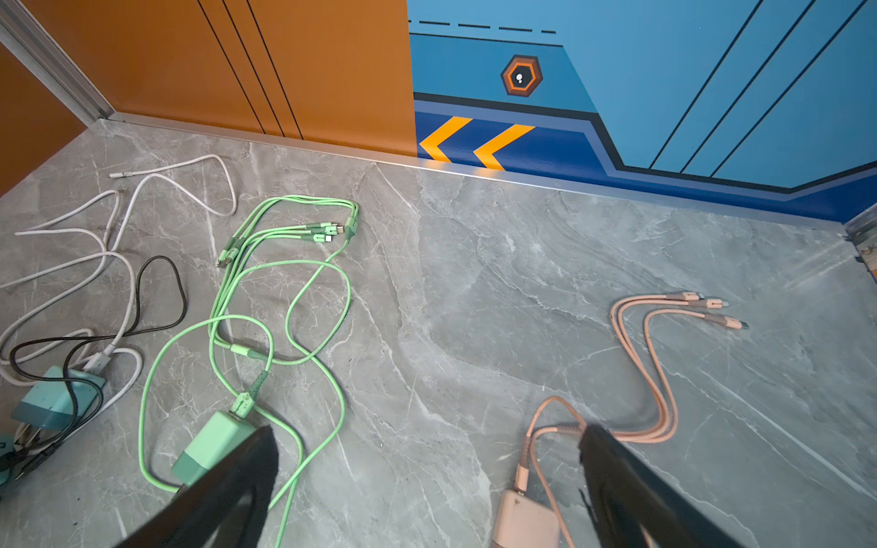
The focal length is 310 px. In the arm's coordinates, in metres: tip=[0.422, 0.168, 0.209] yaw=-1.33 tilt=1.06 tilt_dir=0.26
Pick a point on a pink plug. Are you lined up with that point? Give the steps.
Pink plug: at (521, 521)
Where the gripper would land if lowered straight down: (440, 473)
Gap right in the picture ≈ 0.057 m
Gap up in the picture ≈ -0.027 m
Picture right, in the arm's axes = (cos(yaw), sin(yaw)) = (cos(-1.33), sin(-1.33)) = (0.238, -0.971)
Picture up, in the arm's axes = (-sin(yaw), cos(yaw)) = (0.971, 0.238)
Move = gap right · picture right + gap up · picture up = 0.057 · (0.238, -0.971) + (-0.027) · (0.971, 0.238) = (-0.013, -0.062) m
Goal = tip + move = (0.422, 0.168) + (-0.013, -0.062) = (0.409, 0.106) m
Length of the move = √((-0.013)² + (-0.062)²) = 0.063 m
Lined up (within 0.02 m)? 0.063 ≥ 0.02, so no
